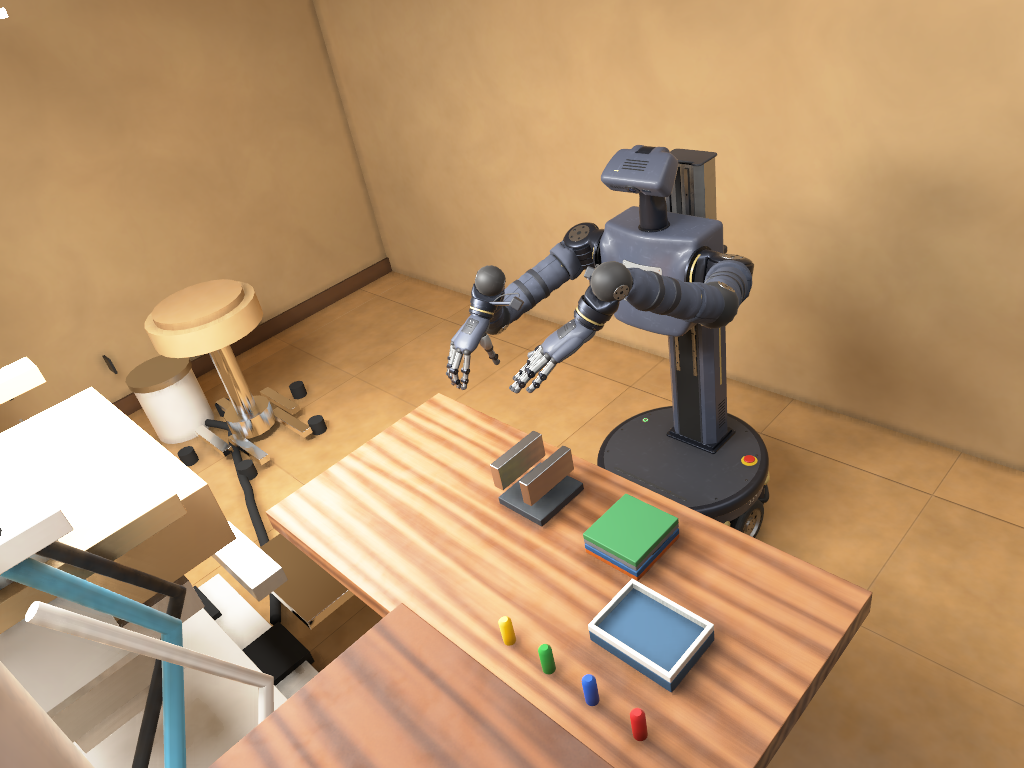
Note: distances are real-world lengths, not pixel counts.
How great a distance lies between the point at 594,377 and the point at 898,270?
1.296m

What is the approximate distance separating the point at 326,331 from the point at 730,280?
290.7 cm

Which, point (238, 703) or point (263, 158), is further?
point (263, 158)

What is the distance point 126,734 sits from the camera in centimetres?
204.2

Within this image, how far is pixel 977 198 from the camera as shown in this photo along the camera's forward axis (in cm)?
212.4

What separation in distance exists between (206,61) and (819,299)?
2.906 meters

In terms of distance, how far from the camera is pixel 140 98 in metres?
3.373

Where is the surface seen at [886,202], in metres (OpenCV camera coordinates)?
(1.140, -0.553, 2.308)

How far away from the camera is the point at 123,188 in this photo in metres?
3.431

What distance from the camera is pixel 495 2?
2980 millimetres

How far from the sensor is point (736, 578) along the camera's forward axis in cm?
130.5

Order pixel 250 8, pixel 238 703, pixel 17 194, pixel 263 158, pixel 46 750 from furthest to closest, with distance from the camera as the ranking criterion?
pixel 263 158 > pixel 250 8 > pixel 17 194 > pixel 238 703 > pixel 46 750

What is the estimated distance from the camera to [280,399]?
3469 millimetres

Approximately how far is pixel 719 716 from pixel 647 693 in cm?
10.9

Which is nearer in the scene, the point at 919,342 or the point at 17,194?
the point at 919,342

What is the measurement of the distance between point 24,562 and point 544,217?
270.6 cm

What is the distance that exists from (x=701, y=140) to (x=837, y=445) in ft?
3.864

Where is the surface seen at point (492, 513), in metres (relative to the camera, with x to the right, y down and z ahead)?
(-0.040, 0.264, 1.543)

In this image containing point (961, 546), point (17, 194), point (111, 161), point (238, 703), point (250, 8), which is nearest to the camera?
point (238, 703)

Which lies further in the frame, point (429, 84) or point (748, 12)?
point (429, 84)

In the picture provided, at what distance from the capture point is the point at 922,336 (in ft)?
8.025

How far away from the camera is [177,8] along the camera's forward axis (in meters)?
3.374

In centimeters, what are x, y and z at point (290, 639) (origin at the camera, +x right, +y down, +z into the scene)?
(-66.2, 76.4, 226.5)
